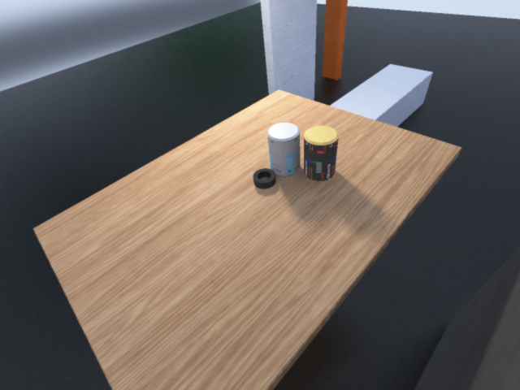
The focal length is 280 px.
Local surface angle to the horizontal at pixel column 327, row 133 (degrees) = 0
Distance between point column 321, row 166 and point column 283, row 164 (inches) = 3.5
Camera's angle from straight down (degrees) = 46
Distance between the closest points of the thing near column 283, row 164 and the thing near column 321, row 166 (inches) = 0.4
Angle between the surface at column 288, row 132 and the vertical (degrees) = 89
